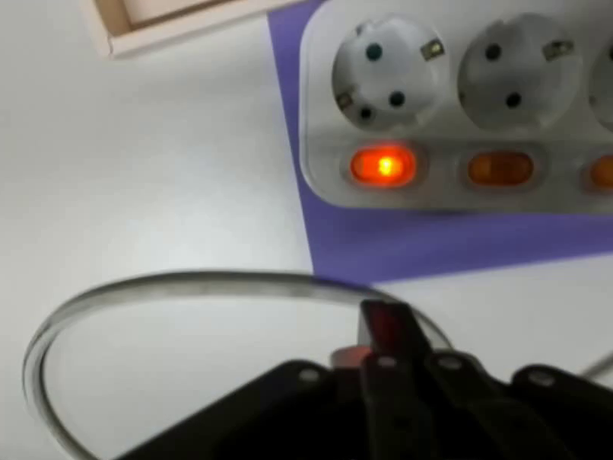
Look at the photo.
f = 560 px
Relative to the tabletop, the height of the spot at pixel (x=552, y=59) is 3 cm.
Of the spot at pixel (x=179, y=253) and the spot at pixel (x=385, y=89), the spot at pixel (x=179, y=253) is lower.
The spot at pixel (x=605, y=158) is 4 cm above the tabletop.
